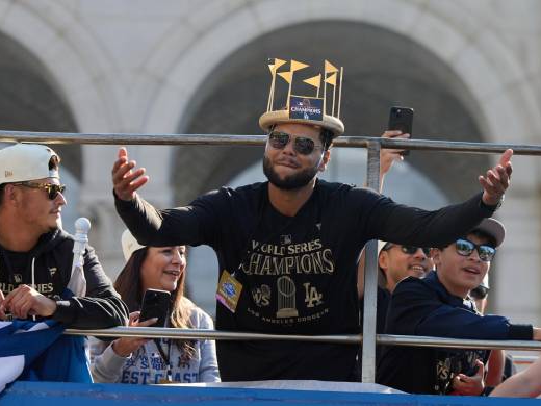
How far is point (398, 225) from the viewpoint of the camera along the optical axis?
1102 cm

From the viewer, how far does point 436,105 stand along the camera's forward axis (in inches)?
1491

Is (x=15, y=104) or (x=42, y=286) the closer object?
(x=42, y=286)

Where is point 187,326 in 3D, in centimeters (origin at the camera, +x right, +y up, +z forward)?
(-43, -64, 1380)

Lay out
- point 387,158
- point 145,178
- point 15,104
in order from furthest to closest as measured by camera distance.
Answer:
1. point 15,104
2. point 387,158
3. point 145,178

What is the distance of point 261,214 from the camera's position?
11.4 meters

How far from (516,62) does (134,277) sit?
15.7 metres

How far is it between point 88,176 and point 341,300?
60.0 feet

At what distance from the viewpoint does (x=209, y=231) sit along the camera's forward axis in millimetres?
11366

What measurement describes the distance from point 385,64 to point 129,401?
24.6 metres

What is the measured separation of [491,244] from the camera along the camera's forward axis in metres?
12.6

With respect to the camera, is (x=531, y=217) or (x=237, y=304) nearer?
(x=237, y=304)

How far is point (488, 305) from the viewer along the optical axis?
36.3 metres

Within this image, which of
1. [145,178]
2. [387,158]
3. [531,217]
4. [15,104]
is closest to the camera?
[145,178]

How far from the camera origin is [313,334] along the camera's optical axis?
36.7ft

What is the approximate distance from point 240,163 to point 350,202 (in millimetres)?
30108

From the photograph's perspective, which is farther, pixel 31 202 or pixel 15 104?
pixel 15 104

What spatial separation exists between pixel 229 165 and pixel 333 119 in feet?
97.8

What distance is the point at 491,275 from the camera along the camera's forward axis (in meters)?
36.8

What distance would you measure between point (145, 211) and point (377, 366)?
6.27ft

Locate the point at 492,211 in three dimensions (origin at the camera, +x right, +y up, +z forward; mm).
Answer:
(876, -35, 10425)

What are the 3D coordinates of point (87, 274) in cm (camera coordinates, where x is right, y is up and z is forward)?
(-83, -32, 1193)

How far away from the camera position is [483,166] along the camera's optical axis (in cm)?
3570
